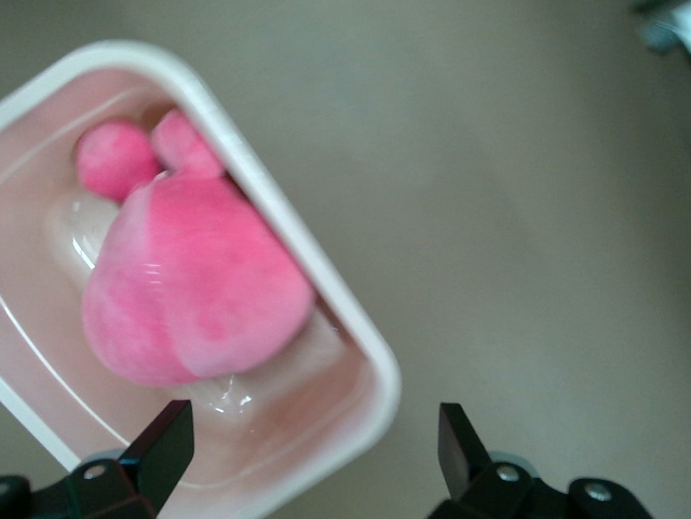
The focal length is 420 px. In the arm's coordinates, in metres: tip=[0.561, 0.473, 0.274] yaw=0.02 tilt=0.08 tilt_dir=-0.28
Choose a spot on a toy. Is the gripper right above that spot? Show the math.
Toy: pixel (195, 294)
Spot straight below the gripper: (314, 282)
Error right in the picture ≈ -0.082 m
Error up in the picture ≈ 0.022 m, after correcting for the viewing angle (in raw pixels, the point is below the landing spot)
Picture right, in the arm's axes = (cos(yaw), sin(yaw)) = (cos(0.02), sin(0.02)) = (1.000, 0.020)
Picture up, in the arm's axes = (-sin(yaw), cos(yaw)) = (-0.020, 1.000)
Move = error right × picture right + error up × picture up = -0.082 × (1.000, 0.020) + 0.022 × (-0.020, 1.000) = (-0.082, 0.020) m
Goal = tip + move = (0.561, 0.473) + (-0.082, 0.020) = (0.479, 0.493) m
Length of the move = √((-0.082)² + 0.020²) = 0.084 m
Lined up (within 0.02 m)? 0.084 ≥ 0.02, so no
